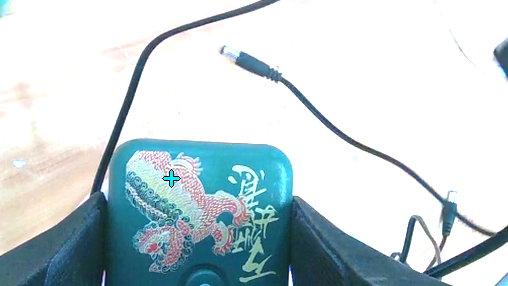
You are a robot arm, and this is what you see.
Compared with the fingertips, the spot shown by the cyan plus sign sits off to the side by 8 mm left.
